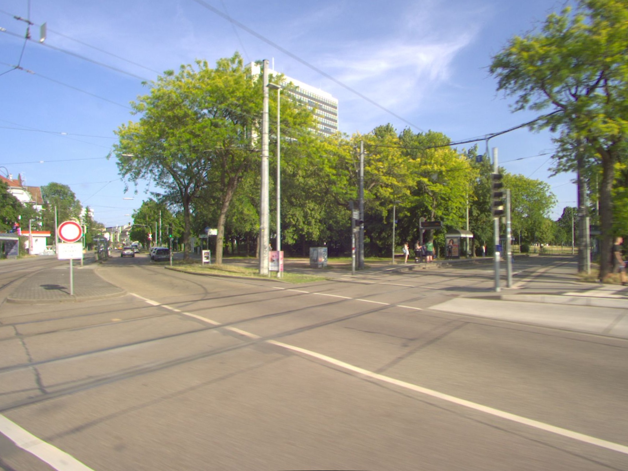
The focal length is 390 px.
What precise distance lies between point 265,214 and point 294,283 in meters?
5.94

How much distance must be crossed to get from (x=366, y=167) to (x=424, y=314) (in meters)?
20.6

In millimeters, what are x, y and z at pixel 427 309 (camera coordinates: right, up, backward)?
(2815, -1759, -9459)

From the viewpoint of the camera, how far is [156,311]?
9.21 meters

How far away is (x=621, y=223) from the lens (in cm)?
1511

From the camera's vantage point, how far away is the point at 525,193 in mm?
61703

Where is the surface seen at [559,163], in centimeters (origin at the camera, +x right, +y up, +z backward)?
(1682, 474, -2616)

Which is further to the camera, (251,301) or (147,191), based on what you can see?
(147,191)

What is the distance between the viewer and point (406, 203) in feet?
125

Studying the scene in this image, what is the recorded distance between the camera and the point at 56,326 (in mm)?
7481

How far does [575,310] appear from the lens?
29.1ft

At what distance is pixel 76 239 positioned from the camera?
11353 millimetres

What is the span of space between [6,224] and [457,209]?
5608 cm

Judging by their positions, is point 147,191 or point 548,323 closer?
point 548,323

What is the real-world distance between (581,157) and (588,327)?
1095 cm

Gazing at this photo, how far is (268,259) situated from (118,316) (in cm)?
1250

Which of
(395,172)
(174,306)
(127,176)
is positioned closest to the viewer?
(174,306)

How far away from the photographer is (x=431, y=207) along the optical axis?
126 ft

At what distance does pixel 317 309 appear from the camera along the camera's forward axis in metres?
9.38

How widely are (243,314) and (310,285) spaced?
7093 mm

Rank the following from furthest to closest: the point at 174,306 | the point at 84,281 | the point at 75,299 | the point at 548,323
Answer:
the point at 84,281
the point at 75,299
the point at 174,306
the point at 548,323

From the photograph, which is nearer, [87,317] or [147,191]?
[87,317]

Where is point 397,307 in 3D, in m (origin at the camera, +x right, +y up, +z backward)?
(2.15, -1.77, -9.85)
